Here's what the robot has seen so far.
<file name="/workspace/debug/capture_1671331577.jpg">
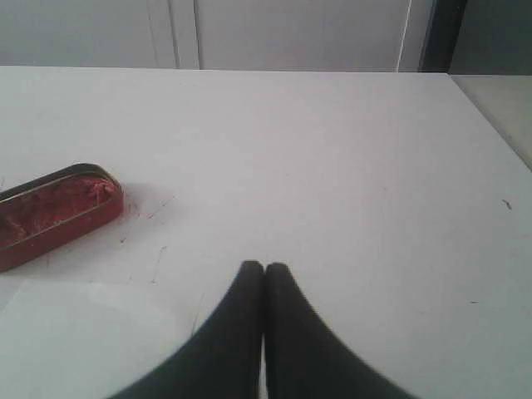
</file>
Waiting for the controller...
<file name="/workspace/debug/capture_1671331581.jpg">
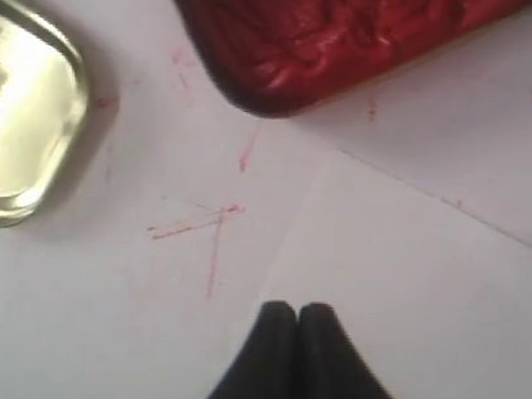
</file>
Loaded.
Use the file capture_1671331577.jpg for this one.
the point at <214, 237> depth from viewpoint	35.3 centimeters.
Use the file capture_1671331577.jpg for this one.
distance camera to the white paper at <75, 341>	28.1 centimeters.
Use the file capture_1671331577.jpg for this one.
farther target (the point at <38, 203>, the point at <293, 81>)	The point at <293, 81>.
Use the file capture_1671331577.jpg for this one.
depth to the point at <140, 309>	29.8 centimeters.
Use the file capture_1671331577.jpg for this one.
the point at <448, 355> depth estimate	25.5 centimeters.
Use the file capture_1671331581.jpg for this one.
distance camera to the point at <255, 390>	8.8 centimeters.
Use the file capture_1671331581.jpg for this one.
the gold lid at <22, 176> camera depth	25.5 centimeters.
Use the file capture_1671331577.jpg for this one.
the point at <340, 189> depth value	39.5 centimeters.
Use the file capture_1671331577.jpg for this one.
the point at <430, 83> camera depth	57.4 centimeters.
